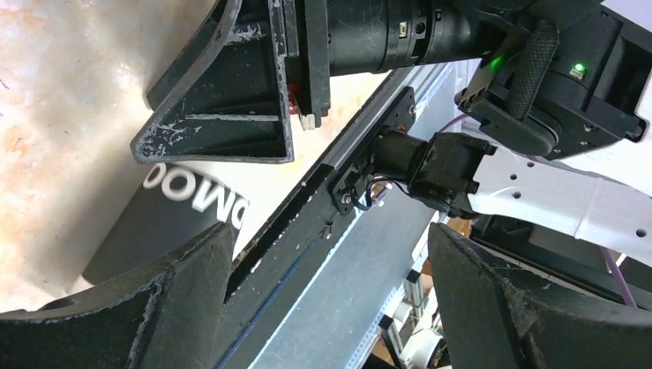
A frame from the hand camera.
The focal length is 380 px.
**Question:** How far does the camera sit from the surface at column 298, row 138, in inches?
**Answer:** 15.0 inches

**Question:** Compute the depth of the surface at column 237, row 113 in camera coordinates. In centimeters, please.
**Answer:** 18.1 centimeters

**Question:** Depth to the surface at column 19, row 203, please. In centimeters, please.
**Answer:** 20.4 centimeters

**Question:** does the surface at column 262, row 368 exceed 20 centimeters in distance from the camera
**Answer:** yes

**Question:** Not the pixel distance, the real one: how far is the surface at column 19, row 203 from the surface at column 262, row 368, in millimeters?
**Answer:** 367 millimeters

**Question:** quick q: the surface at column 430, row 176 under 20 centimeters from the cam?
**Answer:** no

